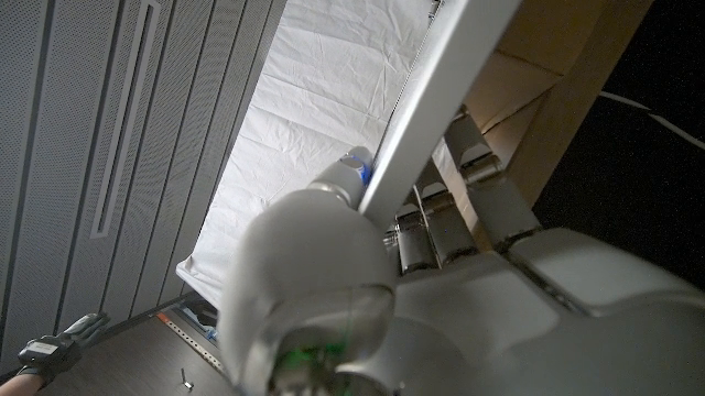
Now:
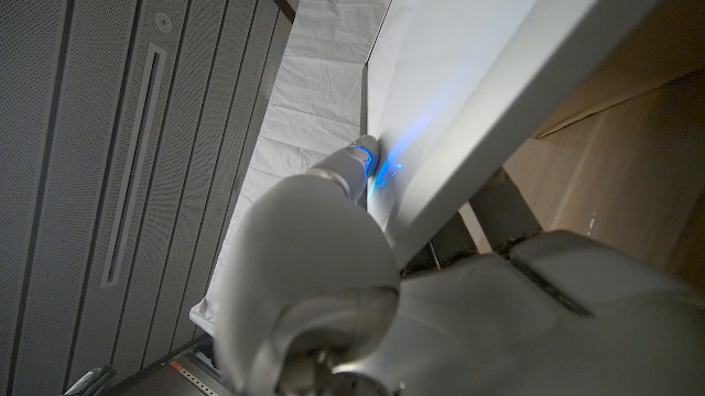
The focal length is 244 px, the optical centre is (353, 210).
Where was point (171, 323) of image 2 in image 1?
[160, 276]
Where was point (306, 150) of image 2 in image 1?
[295, 123]
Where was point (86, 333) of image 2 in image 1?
[77, 279]
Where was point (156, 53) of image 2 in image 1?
[150, 6]
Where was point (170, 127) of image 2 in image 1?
[162, 85]
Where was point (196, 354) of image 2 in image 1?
[183, 309]
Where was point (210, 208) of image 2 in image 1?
[202, 171]
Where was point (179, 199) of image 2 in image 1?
[170, 159]
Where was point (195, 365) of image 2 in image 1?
[182, 319]
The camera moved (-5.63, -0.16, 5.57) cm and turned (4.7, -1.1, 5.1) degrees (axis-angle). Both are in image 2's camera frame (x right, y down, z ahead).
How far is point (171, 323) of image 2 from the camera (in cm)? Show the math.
In image 1: (160, 276)
Lens distortion: small, but non-square pixels can throw off triangulation
Depth ≈ 180.9 cm
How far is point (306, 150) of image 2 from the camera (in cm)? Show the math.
In image 1: (295, 123)
Lens distortion: small, but non-square pixels can throw off triangulation
Depth ≈ 94.9 cm
